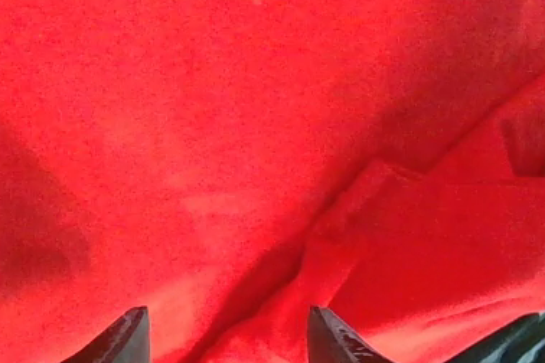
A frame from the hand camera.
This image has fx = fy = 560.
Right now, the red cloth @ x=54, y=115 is 2.6 in from the gripper tips.
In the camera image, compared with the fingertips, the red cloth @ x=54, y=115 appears higher.
